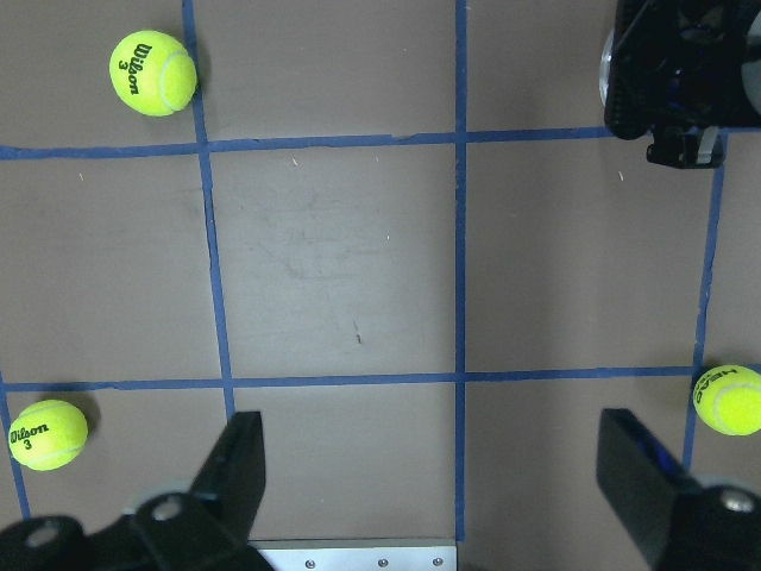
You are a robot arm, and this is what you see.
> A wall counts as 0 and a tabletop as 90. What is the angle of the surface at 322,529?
around 90°
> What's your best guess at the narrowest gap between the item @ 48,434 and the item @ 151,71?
around 0.298 metres
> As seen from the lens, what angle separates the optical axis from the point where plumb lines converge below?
around 14°
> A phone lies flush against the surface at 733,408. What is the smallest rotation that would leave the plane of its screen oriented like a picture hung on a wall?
around 69°
